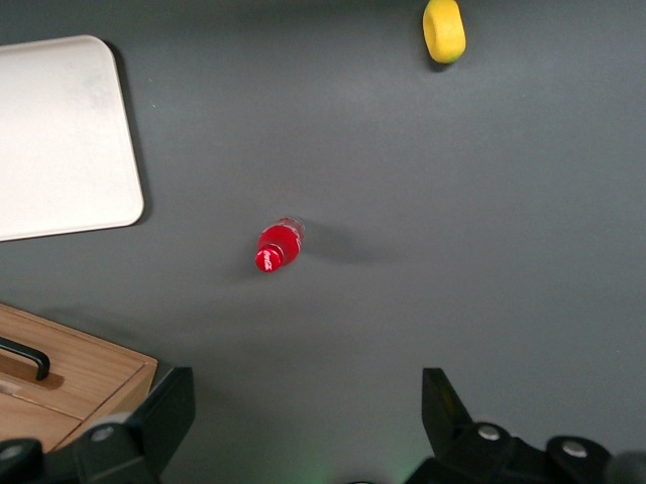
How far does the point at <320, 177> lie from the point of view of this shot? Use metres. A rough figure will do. 0.57 metres.
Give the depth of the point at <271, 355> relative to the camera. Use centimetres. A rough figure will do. 62 centimetres.
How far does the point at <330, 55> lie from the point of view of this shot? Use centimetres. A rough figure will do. 54 centimetres.
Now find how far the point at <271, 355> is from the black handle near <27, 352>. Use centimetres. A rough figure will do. 33 centimetres.
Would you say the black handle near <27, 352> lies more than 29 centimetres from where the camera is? Yes.
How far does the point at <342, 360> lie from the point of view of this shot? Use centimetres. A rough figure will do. 62 centimetres.
